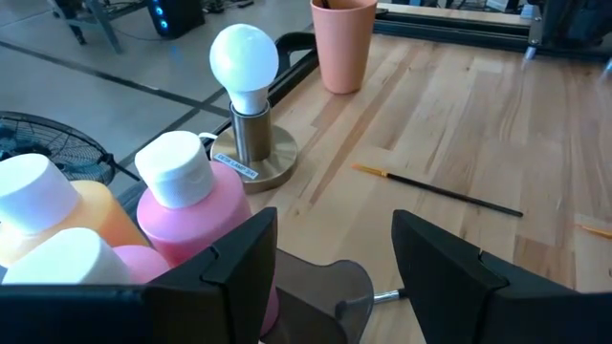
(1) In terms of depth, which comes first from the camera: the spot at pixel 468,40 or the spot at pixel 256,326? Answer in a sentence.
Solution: Between the spot at pixel 468,40 and the spot at pixel 256,326, the lens is nearest to the spot at pixel 256,326.
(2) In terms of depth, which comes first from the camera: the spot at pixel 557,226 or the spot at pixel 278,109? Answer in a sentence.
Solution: Between the spot at pixel 557,226 and the spot at pixel 278,109, the lens is nearest to the spot at pixel 557,226.
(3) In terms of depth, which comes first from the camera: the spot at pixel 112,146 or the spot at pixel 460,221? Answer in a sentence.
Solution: Between the spot at pixel 112,146 and the spot at pixel 460,221, the lens is nearest to the spot at pixel 460,221.
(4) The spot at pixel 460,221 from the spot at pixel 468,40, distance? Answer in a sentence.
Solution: The distance separating the spot at pixel 460,221 and the spot at pixel 468,40 is roughly 0.409 m.
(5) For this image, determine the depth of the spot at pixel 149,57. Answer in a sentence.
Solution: As far as I can tell, the spot at pixel 149,57 is 2.742 m from the camera.
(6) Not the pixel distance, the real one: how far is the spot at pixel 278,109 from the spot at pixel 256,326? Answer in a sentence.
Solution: The distance from the spot at pixel 278,109 to the spot at pixel 256,326 is 0.389 m.
